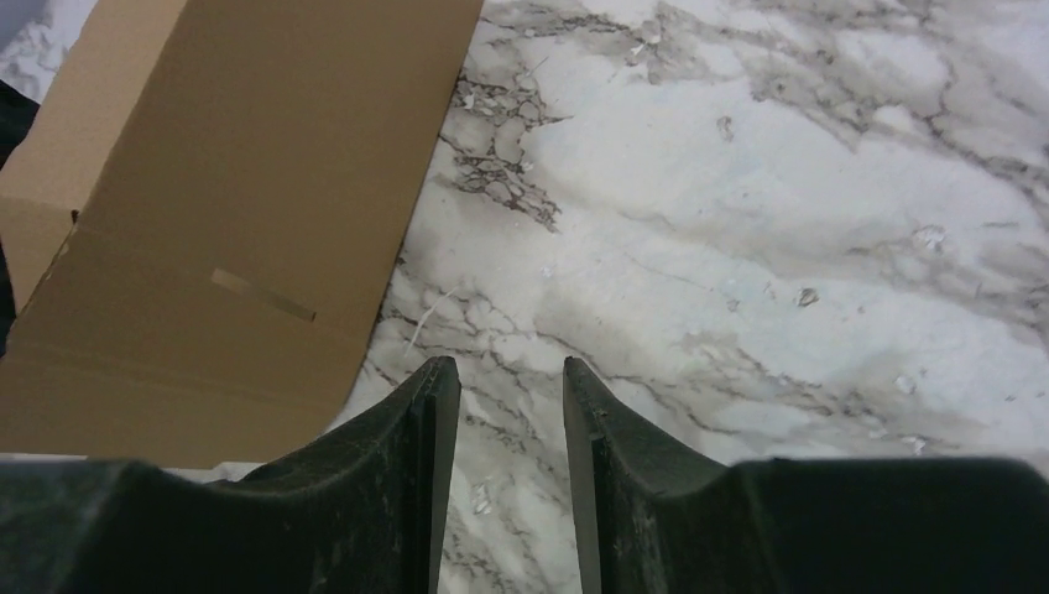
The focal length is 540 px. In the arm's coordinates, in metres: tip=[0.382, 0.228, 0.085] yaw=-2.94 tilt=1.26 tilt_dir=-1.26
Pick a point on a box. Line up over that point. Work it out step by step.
Box: pixel (230, 139)
Spot straight below the gripper: (572, 408)
Gap right in the image ≈ -0.078 m
Gap up in the image ≈ 0.070 m
Image right, in the arm's axes = (cos(yaw), sin(yaw)) = (cos(-2.94), sin(-2.94)) = (-0.980, -0.200)
Image up, in the arm's axes = (-sin(yaw), cos(yaw)) = (0.200, -0.980)
Move = gap right × image right + gap up × image up = -0.078 × (-0.980, -0.200) + 0.070 × (0.200, -0.980) = (0.090, -0.053) m
Target = tip + move = (0.382, 0.228) + (0.090, -0.053) = (0.472, 0.175) m
Length of the move = √(0.090² + (-0.053)²) = 0.104 m
Lined up already (within 0.02 m)? 0.104 ≥ 0.02, so no
